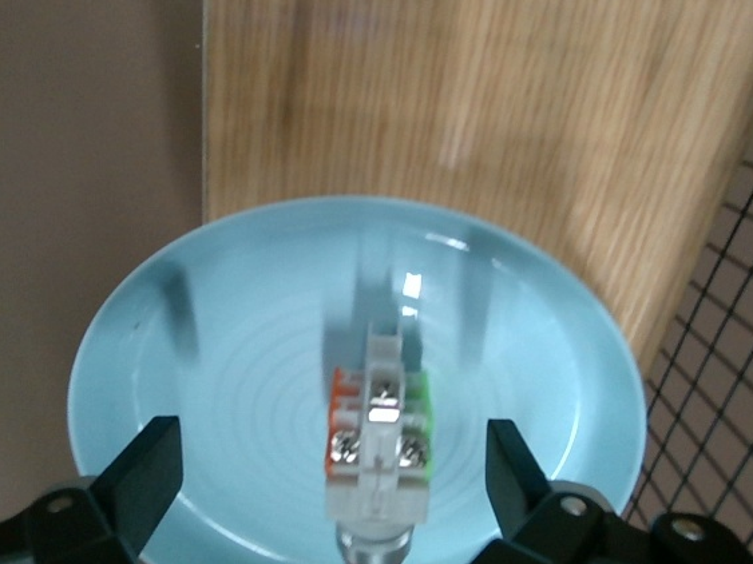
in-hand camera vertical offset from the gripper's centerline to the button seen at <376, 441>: 11 mm up
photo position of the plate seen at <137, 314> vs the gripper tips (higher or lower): higher
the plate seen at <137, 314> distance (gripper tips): 73 mm
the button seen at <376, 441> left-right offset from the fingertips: 13 mm to the right
